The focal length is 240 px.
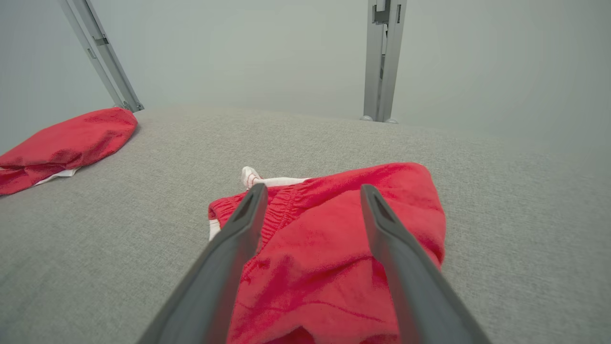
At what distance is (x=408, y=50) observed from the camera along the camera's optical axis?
52.7 centimetres

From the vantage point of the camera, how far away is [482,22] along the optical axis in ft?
1.472

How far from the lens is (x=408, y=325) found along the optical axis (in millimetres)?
60

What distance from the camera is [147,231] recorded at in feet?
0.720

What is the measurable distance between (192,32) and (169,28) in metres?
0.090

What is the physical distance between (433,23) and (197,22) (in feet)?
2.052

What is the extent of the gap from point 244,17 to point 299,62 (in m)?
0.189

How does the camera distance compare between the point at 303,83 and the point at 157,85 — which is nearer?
the point at 303,83

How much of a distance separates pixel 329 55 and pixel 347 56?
48 millimetres

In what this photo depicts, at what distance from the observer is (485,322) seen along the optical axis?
0.450 feet

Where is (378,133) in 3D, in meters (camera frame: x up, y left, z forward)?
(0.054, -0.104, 0.334)

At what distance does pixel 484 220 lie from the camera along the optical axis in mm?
192

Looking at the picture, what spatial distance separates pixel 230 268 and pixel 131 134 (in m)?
0.425

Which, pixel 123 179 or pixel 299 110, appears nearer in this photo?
pixel 123 179

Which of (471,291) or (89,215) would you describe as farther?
(89,215)

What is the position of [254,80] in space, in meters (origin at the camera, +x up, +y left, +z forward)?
(0.276, 0.155, 0.720)

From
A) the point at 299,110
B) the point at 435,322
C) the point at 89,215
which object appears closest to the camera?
the point at 435,322

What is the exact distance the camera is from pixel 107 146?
0.349 m

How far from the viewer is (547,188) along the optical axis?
216mm

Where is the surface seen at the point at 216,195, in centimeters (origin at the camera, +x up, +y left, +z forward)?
(-2.5, 9.2, 24.5)

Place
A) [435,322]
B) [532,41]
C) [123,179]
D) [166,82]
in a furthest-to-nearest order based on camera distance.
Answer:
1. [166,82]
2. [532,41]
3. [123,179]
4. [435,322]

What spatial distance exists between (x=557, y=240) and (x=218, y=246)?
245 millimetres

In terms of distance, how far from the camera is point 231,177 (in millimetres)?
267
